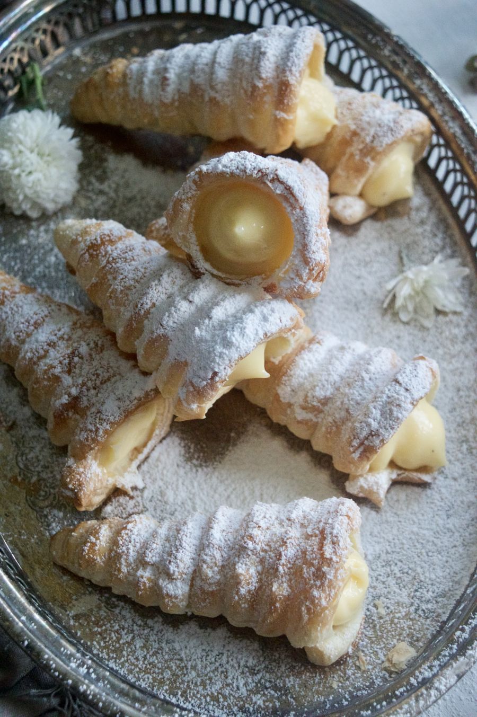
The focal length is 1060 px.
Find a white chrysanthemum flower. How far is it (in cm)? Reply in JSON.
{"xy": [426, 290], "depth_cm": 41.8}
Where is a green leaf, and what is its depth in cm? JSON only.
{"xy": [33, 87], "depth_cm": 44.6}
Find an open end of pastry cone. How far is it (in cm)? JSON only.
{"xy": [343, 610], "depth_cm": 34.7}
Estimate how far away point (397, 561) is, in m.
0.376
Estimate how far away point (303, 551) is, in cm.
34.1
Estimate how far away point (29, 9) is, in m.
0.434
